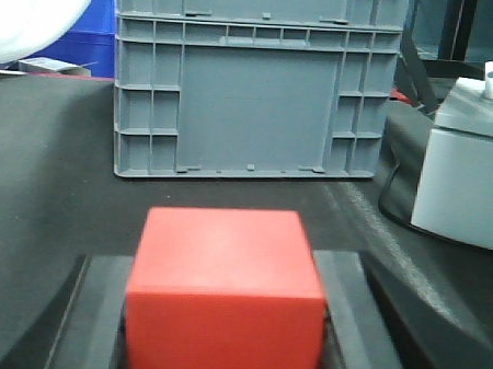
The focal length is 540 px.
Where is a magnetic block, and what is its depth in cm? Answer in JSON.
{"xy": [227, 297], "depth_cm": 9.0}
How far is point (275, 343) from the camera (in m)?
0.092
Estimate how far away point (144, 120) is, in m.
0.763
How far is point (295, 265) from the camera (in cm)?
9.8
